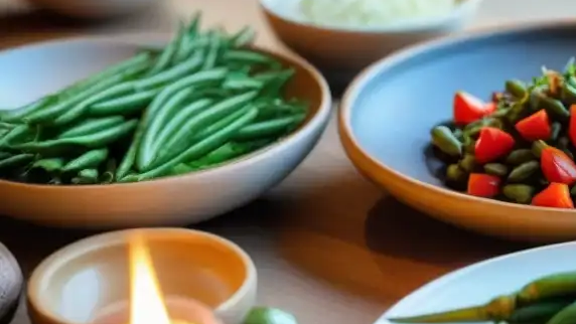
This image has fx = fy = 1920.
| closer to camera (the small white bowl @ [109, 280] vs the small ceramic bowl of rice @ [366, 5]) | the small white bowl |
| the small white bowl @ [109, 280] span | 3.7 inches |
